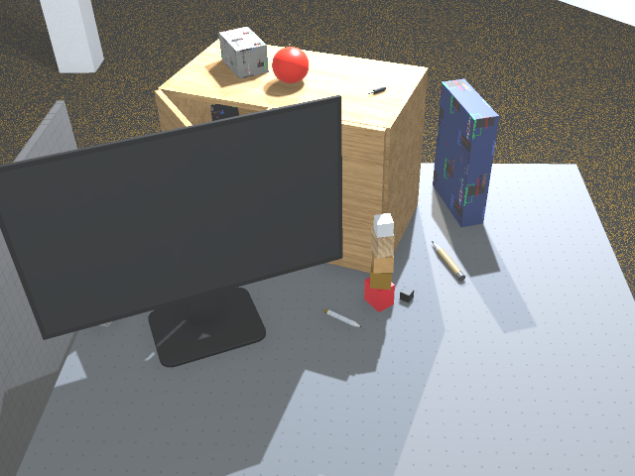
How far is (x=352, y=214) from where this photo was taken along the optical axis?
1.517m

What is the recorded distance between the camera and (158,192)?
1.250 metres

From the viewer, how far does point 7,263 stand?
160.7cm

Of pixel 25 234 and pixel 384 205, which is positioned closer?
pixel 25 234

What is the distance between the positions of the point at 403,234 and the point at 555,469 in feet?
2.216

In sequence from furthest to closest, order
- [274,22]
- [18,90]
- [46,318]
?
[274,22], [18,90], [46,318]

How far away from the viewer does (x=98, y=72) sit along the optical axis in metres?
4.199

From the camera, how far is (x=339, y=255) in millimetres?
1501

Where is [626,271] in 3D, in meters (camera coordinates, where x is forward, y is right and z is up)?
(2.710, 1.175, -0.126)

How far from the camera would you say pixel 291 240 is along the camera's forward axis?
142.7 centimetres

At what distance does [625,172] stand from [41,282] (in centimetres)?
275.4

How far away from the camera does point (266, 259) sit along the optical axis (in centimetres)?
143.2

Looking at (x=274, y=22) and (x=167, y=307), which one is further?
(x=274, y=22)

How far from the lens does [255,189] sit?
1.323 metres

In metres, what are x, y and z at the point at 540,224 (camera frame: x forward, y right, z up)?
(1.726, 0.540, 0.032)

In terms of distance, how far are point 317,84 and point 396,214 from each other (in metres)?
0.335

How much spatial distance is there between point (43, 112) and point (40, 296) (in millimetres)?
2837
